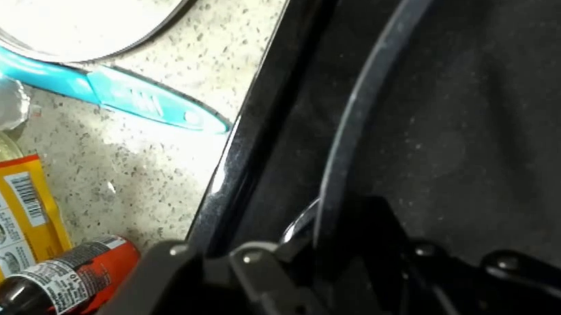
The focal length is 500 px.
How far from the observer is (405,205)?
17.0 centimetres

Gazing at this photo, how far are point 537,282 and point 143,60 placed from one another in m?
0.282

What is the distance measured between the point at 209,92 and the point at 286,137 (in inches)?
3.34

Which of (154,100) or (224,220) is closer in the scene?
(224,220)

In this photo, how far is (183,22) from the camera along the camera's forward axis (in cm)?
32.1

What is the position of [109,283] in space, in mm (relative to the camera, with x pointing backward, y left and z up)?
(-313, 110, -81)

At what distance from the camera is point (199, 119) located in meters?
0.323

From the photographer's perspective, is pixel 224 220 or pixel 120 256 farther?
pixel 120 256

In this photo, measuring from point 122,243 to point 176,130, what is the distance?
0.292ft

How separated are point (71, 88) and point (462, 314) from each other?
31.5cm

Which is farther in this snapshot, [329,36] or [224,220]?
[224,220]

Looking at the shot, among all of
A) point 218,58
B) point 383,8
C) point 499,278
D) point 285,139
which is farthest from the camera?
point 218,58

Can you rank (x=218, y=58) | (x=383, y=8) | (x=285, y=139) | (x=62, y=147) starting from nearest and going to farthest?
(x=383, y=8)
(x=285, y=139)
(x=218, y=58)
(x=62, y=147)

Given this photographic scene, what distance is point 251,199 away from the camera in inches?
10.62

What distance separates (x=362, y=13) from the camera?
0.792 feet

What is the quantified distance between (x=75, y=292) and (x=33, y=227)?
8.2 centimetres

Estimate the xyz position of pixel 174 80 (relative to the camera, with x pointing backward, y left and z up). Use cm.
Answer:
(-32.9, 7.0, 5.0)

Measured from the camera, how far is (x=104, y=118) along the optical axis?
0.348 m

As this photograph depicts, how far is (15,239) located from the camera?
12.68 inches

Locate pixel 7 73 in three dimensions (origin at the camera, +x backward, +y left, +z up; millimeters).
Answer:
(-358, 197, 61)

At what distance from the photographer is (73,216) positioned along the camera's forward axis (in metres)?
0.367

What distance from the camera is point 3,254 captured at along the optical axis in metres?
0.310

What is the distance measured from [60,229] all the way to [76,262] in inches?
3.06
